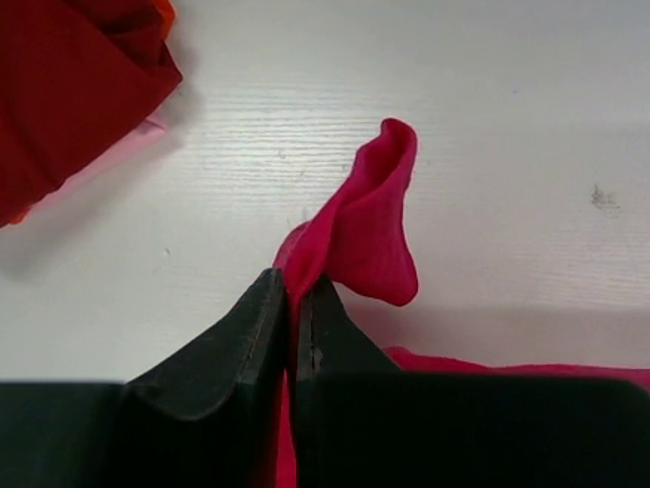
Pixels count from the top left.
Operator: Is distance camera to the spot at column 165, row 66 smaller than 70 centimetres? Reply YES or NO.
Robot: YES.
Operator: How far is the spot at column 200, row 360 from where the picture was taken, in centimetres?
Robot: Looks like 8.8 centimetres.
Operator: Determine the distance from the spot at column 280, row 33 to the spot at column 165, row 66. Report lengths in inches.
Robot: Around 3.3 inches.
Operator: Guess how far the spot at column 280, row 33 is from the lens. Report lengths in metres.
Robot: The spot at column 280, row 33 sits about 0.394 metres away.
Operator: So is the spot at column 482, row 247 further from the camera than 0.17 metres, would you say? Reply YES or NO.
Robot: YES.
